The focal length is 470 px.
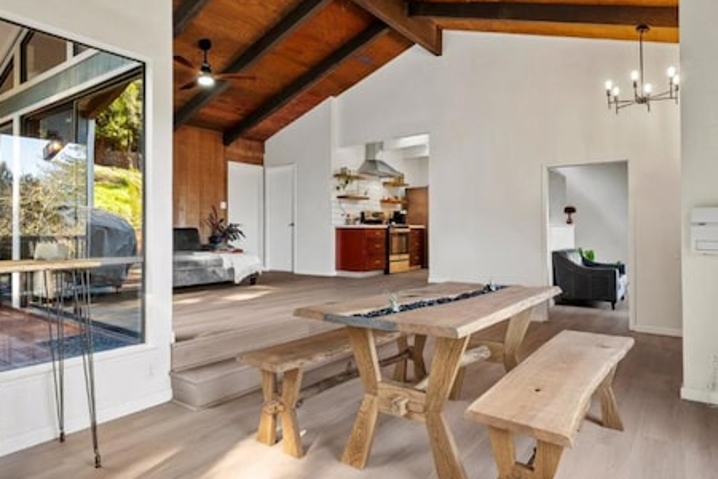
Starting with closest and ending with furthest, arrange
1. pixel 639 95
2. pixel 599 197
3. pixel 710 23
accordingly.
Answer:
pixel 710 23 < pixel 639 95 < pixel 599 197

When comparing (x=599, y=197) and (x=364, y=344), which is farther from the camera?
(x=599, y=197)

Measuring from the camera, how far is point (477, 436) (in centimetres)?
261

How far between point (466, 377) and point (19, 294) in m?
3.12

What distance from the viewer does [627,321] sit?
18.7ft

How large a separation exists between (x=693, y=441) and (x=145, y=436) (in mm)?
2886

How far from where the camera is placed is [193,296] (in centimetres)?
570

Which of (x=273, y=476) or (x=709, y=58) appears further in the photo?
(x=709, y=58)

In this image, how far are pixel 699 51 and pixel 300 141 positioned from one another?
20.9 feet

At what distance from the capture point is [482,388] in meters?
3.44

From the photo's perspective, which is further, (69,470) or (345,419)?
(345,419)

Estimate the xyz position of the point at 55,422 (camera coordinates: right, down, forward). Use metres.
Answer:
(-1.63, 0.98, 2.44)

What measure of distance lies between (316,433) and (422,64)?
19.6 feet

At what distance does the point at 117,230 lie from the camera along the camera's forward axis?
3020 mm

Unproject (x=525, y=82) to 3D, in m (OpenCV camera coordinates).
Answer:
(2.11, -2.02, 6.23)

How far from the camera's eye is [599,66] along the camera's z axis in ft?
18.7

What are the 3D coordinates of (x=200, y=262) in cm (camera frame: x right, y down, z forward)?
(-214, 31, 621)

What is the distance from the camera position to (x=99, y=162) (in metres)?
3.04

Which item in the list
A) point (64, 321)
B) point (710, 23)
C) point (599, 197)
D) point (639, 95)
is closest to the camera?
point (64, 321)

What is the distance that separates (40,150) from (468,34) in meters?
5.71

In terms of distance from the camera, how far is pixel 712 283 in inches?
126

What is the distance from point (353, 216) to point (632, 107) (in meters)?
4.77

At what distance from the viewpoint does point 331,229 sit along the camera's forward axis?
8.34 m
